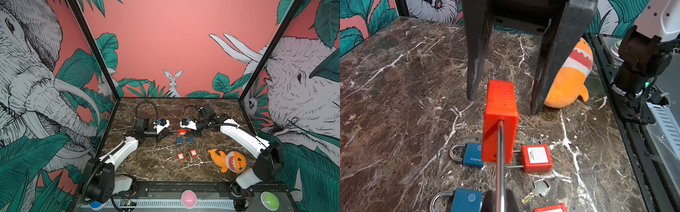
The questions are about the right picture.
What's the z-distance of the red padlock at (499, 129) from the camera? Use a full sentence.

The distance between the lens and the red padlock at (499, 129) is 10.5 cm.

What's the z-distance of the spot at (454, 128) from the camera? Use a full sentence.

The distance between the lens and the spot at (454, 128) is 36.1 cm.

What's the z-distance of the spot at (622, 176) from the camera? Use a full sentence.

The distance between the lens and the spot at (622, 176) is 33.4 cm.

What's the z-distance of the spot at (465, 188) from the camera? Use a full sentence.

The distance between the lens and the spot at (465, 188) is 28.7 cm.

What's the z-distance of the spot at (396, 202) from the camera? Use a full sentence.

The distance between the lens and the spot at (396, 202) is 26.7 cm.

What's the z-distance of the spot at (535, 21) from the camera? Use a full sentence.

The distance between the lens and the spot at (535, 21) is 15.9 cm.

